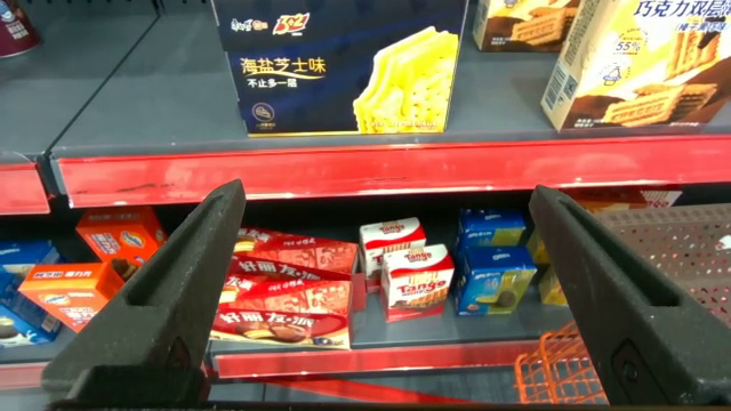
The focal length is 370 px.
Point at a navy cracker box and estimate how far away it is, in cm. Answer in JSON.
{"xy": [344, 63], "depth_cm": 26.9}
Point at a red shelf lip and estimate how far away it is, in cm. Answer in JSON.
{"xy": [394, 169], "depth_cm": 32.8}
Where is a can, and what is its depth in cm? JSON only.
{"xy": [18, 35], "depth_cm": 41.0}
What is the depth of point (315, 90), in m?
0.283
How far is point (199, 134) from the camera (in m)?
0.311
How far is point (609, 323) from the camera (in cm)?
8.4
